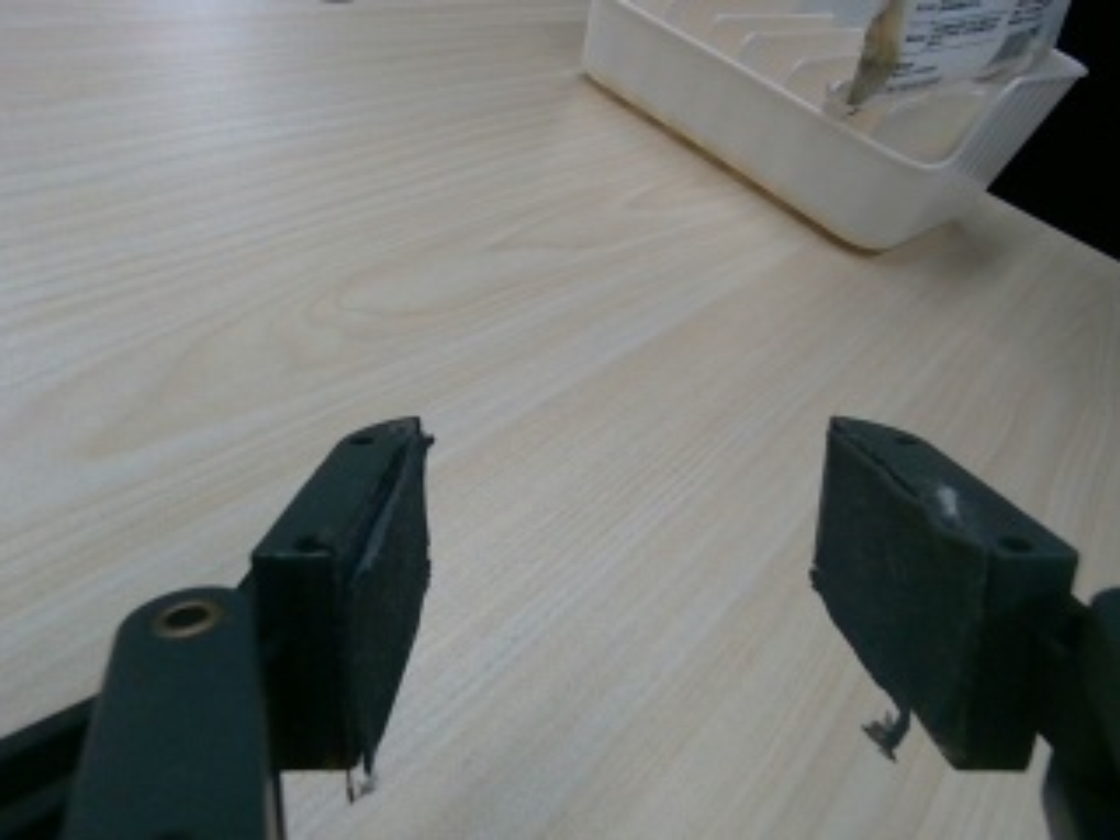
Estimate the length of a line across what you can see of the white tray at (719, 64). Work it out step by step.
Actual size: about 22.6 cm
Edge pixels: (587, 49), (1006, 161)
Size in pixels = sqrt((1006 - 587)^2 + (161 - 49)^2) = 434 px
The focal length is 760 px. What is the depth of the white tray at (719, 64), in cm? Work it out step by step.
Depth = focal length * actual size / size in pixels = 760 * 22.6 / 434 = 39.6 cm
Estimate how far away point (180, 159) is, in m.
0.282
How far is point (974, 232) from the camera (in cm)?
43.7
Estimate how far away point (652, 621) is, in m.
0.192
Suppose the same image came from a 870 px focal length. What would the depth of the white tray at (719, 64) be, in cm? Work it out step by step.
Depth = focal length * actual size / size in pixels = 870 * 22.6 / 434 = 45.3 cm
